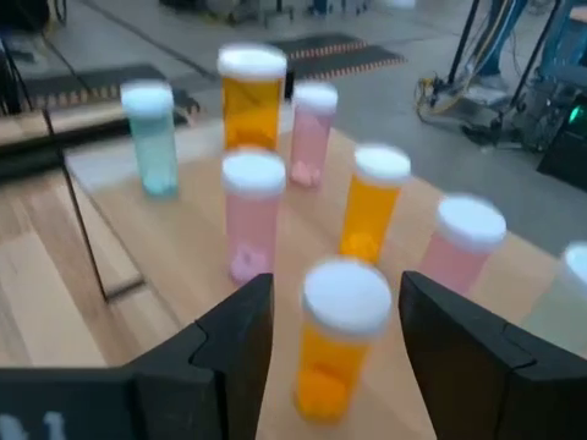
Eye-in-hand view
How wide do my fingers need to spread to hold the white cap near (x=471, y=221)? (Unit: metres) 0.027 m
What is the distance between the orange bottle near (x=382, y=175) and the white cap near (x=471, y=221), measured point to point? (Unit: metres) 0.045 m
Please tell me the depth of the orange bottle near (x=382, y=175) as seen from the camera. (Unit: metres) 0.179 m
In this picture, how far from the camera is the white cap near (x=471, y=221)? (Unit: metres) 0.150 m
